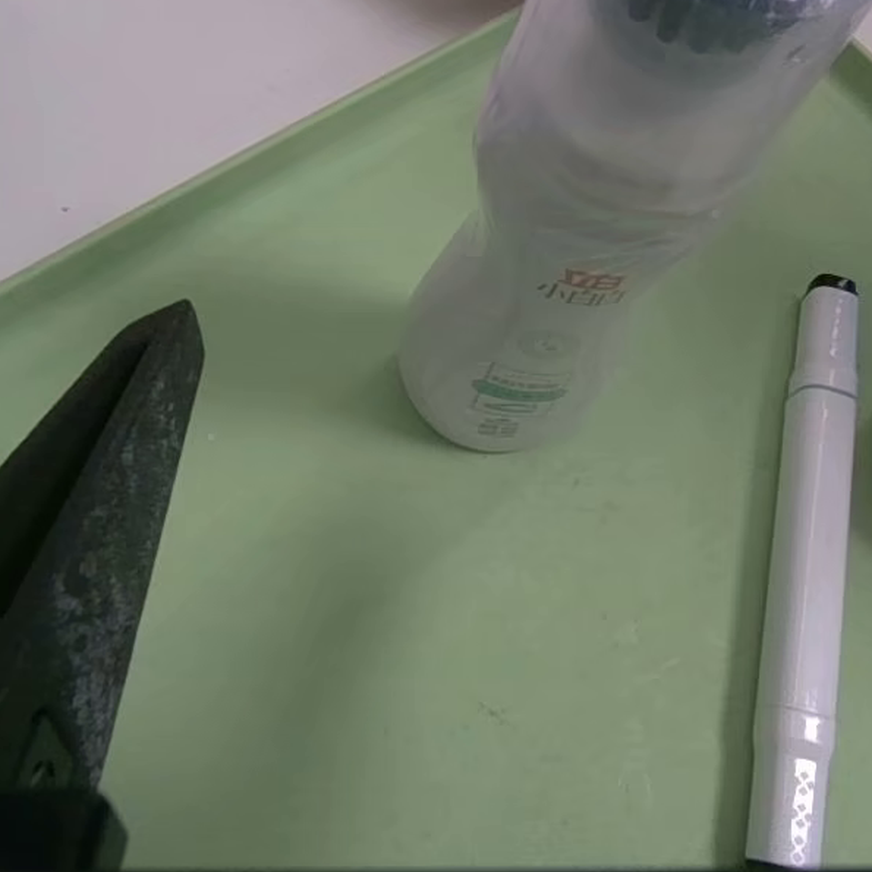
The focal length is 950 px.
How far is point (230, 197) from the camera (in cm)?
25.0
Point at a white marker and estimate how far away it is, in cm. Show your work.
Pixel: (793, 730)
Edges: (769, 567), (844, 574)
Size in pixels = √((844 − 769)² + (574 − 567)²) = 75 px
Physical size ≈ 1.7 cm
Depth = focal length × physical size ÷ size in pixels = 950 × 1.7 ÷ 75 = 21.5 cm
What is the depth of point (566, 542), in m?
0.23
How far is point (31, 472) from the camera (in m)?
0.09
